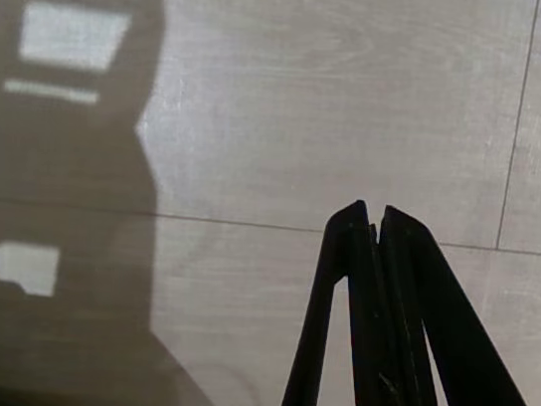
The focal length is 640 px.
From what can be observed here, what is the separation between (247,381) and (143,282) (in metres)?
0.114

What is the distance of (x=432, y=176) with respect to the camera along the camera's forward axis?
0.476 meters

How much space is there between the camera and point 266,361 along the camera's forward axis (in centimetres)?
51.0

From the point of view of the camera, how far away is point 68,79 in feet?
1.597

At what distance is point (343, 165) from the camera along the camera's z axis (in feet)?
1.577

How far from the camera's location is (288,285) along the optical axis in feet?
1.635

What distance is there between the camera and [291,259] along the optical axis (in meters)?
0.495

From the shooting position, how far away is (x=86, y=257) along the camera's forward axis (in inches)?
19.97

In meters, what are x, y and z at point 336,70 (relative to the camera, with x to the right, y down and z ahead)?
(0.049, -0.096, 0.470)

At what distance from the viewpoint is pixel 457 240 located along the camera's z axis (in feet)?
1.580

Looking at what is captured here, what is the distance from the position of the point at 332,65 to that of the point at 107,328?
0.269m

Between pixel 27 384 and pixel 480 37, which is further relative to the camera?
pixel 27 384

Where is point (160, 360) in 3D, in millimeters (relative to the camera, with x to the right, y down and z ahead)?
(-88, 127, 515)

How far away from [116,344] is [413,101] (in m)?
0.298

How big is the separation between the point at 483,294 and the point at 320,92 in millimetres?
200

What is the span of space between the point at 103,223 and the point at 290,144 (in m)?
0.155

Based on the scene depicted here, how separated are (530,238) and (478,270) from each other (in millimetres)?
46

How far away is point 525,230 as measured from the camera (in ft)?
1.563

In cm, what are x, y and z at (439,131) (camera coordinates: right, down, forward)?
(12.5, -5.3, 47.1)
